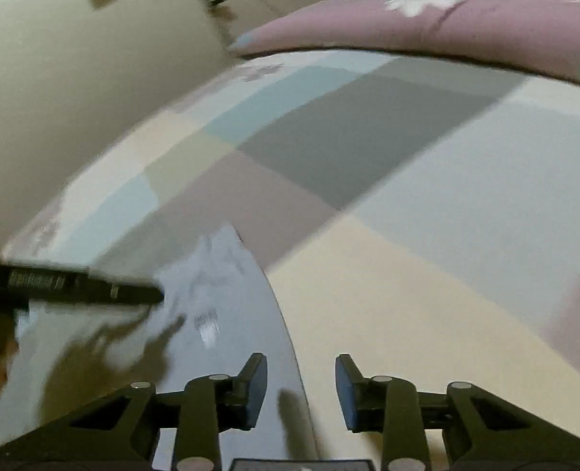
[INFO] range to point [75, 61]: 112.7 cm
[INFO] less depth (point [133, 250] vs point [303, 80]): point [133, 250]
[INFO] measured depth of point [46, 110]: 113.7 cm
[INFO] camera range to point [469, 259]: 20.0 cm
